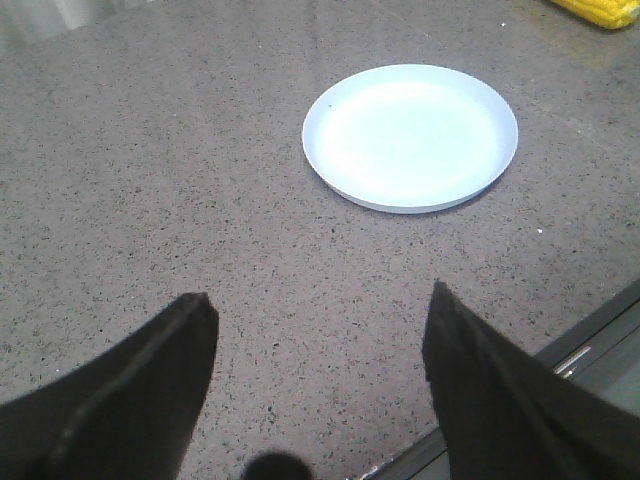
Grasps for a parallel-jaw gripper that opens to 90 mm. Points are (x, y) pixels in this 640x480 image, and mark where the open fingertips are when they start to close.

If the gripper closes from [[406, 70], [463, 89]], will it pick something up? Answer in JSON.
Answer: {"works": false, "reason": "finger_hits_object"}

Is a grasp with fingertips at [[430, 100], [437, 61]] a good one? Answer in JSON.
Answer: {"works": true}

